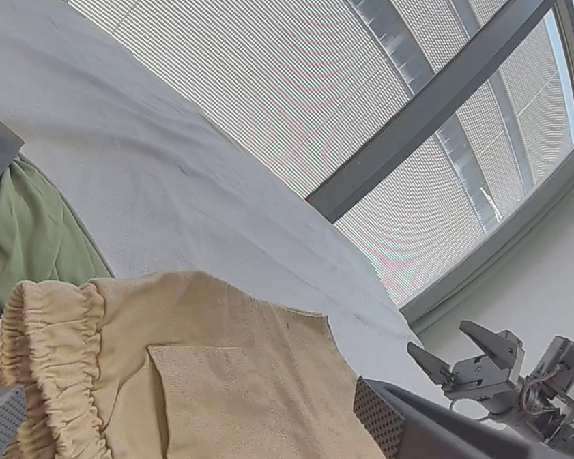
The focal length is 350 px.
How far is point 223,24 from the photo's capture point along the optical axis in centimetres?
102.8

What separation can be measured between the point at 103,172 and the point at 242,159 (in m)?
0.692

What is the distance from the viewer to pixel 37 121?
0.862 feet

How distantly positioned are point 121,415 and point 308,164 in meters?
1.441

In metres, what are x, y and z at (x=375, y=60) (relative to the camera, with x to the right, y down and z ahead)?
(0.368, -0.639, 1.312)

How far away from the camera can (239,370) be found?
24.7 cm

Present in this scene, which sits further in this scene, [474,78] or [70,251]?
[474,78]

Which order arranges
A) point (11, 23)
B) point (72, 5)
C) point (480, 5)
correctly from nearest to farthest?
point (11, 23) < point (72, 5) < point (480, 5)

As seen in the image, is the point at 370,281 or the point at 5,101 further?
the point at 370,281

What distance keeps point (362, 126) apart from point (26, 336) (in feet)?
4.990

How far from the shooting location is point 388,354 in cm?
79.9

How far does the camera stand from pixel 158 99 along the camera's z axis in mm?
714

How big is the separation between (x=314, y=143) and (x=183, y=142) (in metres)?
0.913

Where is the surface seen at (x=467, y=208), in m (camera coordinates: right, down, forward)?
(0.963, -0.102, 1.855)

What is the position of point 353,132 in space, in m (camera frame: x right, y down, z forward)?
(0.289, -0.399, 1.487)

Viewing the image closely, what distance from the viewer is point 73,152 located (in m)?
0.288

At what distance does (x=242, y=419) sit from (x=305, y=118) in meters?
1.276

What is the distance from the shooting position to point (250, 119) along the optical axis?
1284 millimetres

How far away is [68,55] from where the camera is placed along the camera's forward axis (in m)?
0.445

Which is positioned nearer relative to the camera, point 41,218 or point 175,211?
point 41,218

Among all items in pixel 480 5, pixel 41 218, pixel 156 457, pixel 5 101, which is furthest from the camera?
pixel 480 5

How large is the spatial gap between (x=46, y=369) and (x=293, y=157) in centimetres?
141.4

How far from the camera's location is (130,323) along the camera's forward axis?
140 millimetres
